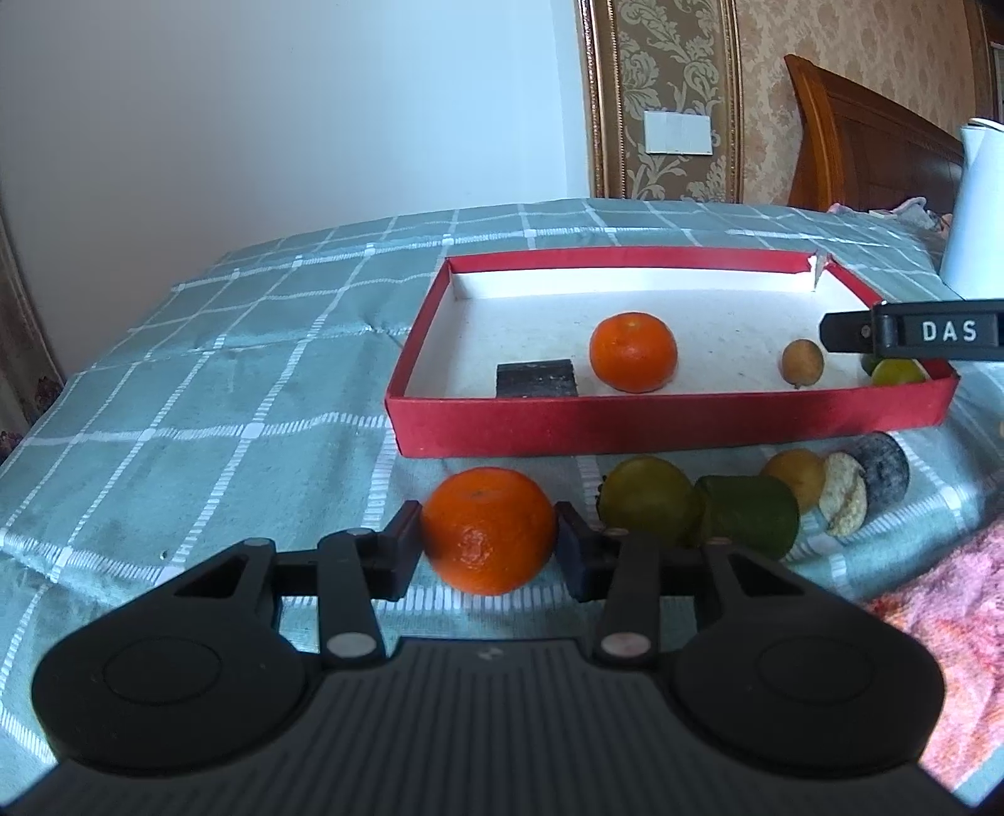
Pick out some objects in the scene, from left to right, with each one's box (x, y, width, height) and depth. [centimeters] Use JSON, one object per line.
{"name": "red and white box", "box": [385, 247, 573, 211], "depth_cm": 30.0}
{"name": "green lime", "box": [597, 456, 103, 89], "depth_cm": 14.6}
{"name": "green lime", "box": [695, 475, 106, 84], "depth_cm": 13.1}
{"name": "brown longan fruit", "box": [781, 339, 44, 50], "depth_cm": 21.8}

